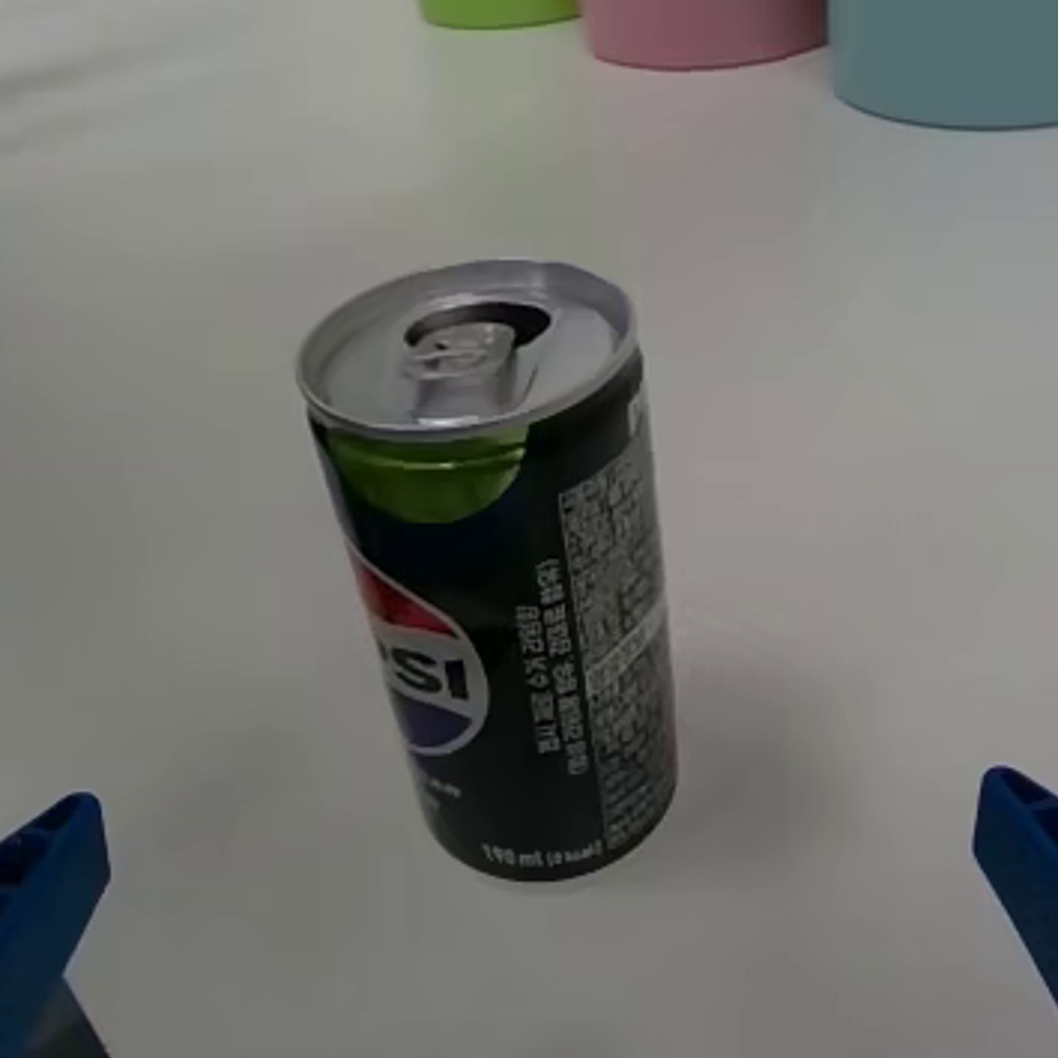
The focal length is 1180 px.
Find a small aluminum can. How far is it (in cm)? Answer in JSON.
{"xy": [494, 575], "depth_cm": 17.2}
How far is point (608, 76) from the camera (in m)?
0.617
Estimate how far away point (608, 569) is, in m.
0.180
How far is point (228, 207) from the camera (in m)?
0.528
